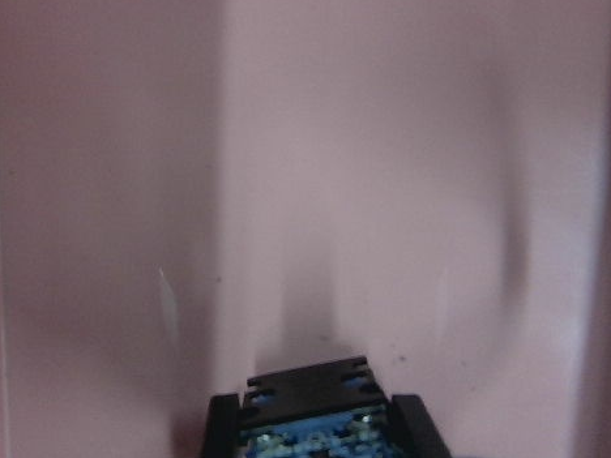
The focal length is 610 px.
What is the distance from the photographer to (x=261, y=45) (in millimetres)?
146

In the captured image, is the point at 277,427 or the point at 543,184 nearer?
the point at 277,427

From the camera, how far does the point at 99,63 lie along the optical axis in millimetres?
145

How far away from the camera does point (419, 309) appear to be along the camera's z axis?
16.1cm

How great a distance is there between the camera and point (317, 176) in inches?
6.02

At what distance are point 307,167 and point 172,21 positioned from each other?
48 millimetres

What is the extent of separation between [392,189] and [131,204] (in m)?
0.066

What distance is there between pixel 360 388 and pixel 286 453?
24mm

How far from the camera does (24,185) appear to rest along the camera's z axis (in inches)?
5.87

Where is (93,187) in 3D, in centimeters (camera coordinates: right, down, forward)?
(-5.4, -1.1, 15.0)

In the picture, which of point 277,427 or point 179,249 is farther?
point 179,249

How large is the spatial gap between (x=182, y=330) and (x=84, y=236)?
3.5 centimetres

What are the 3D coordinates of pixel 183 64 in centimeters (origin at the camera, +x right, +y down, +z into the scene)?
(-3.0, -4.0, 14.6)

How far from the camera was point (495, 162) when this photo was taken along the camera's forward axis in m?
0.154

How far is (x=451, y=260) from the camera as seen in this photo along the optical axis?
0.159 m

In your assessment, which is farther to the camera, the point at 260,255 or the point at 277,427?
the point at 260,255

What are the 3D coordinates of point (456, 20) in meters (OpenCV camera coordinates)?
(0.036, -0.050, 0.147)

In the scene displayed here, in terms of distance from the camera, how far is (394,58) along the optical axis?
0.148 metres

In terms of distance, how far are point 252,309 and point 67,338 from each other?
49 millimetres

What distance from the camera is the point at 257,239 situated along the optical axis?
0.155 m

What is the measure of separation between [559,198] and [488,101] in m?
0.031
